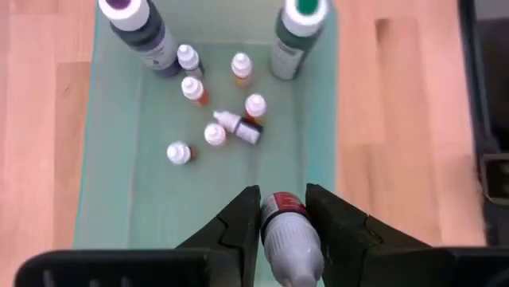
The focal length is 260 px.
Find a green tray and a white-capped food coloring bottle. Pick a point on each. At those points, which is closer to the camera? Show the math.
Green tray: at (107, 198), depth ≈ 24.8 cm
White-capped food coloring bottle: at (288, 234), depth ≈ 8.1 cm
Comparison: 8.1 < 24.8
Closer to the camera: white-capped food coloring bottle
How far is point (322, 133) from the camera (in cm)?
26.3
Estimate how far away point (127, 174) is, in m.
0.25
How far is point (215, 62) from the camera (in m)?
0.27
